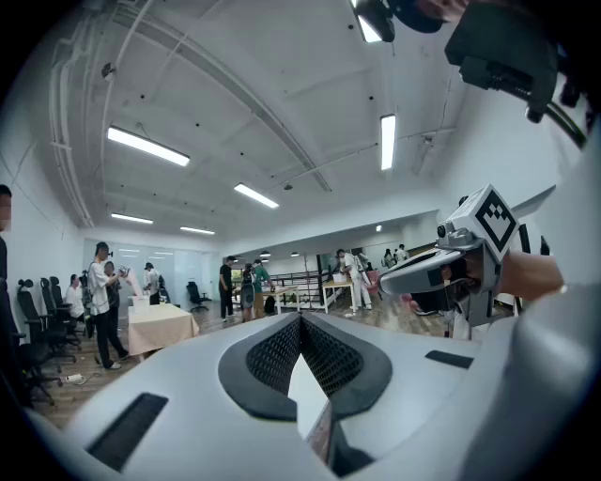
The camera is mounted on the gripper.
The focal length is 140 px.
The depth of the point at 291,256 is 6.85m.
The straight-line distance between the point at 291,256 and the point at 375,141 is 5.64m.
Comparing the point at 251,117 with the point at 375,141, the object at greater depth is the point at 375,141.
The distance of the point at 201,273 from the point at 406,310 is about 6.71m.
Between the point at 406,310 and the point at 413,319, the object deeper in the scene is the point at 406,310.
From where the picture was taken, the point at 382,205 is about 3.40m away.
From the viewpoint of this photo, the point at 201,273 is 4.97m away.
